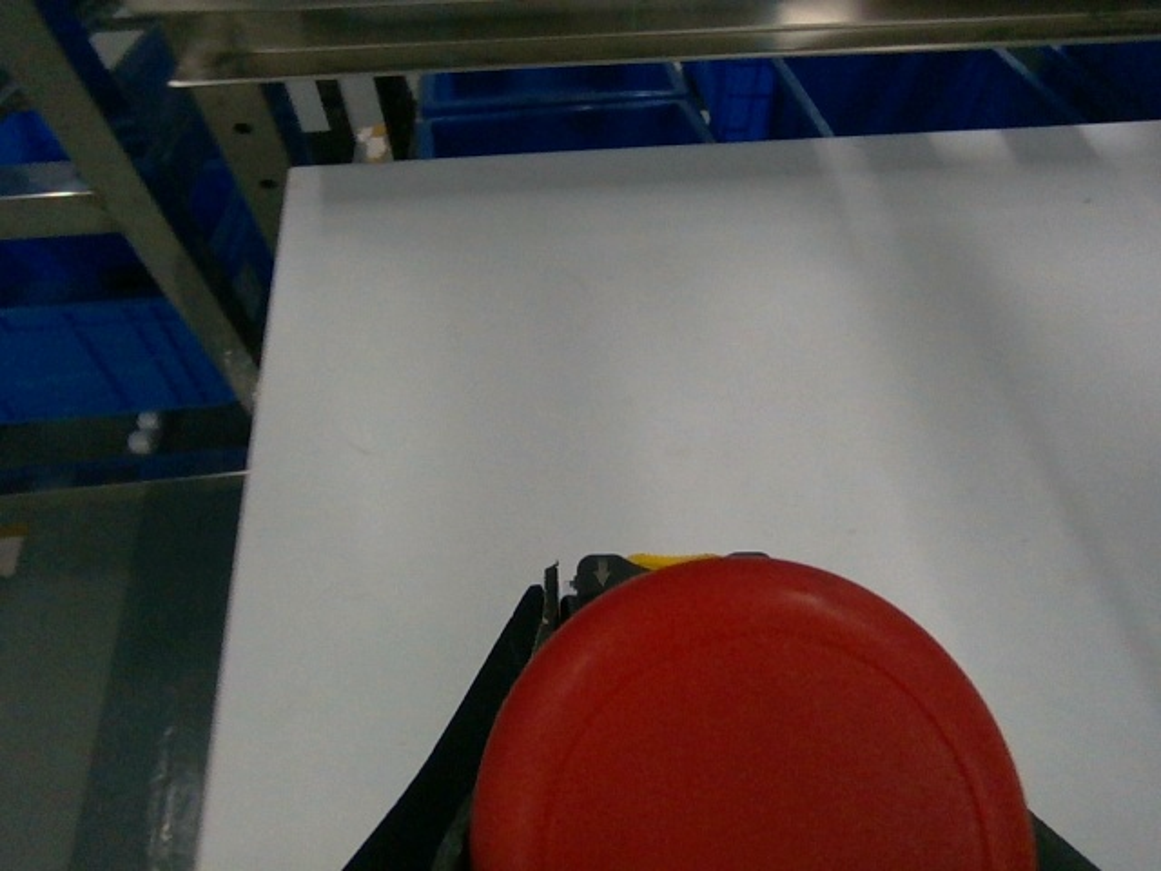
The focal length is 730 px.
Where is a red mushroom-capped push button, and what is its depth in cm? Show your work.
Location: (753, 717)
Edges: (499, 714), (991, 714)
Span in the image = 991 − 499 = 492 px
Real span ≈ 4.2 cm
Depth = focal length × real span / span in the image = 730 × 4.2 / 492 = 6.2 cm
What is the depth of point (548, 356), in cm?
36.6
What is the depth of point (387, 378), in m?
0.36
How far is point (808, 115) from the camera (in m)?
0.91
